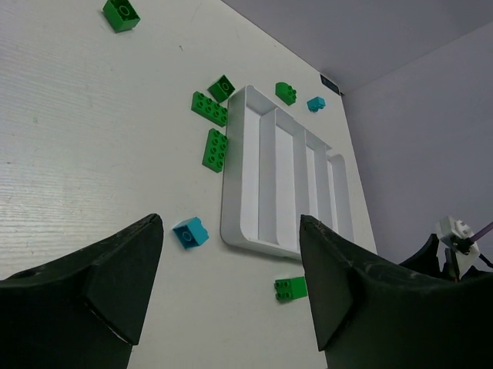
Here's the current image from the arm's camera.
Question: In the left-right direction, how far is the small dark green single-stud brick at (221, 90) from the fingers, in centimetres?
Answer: Left: 2.8 centimetres

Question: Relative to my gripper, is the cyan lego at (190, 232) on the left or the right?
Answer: Left

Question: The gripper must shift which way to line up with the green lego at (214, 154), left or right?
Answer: Left

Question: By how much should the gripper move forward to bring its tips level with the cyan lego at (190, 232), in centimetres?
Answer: 10.5 centimetres

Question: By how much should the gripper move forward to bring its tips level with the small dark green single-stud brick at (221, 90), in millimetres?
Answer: 349 millimetres

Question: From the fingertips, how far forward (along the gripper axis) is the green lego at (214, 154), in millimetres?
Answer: 245 millimetres

